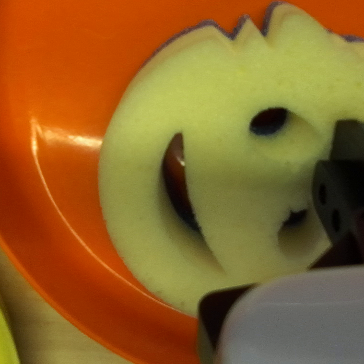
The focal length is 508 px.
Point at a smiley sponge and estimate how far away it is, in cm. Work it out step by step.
Position in the image: (237, 181)
Edges: (161, 299), (305, 12)
Size in pixels = √((305 − 161)² + (299 − 12)²) = 321 px
Real size ≈ 10.7 cm
Distance = focal length × real size ÷ size in pixels = 508 × 10.7 ÷ 321 = 16.9 cm
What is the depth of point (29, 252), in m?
0.196
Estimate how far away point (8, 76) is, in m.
0.185
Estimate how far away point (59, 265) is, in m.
0.205
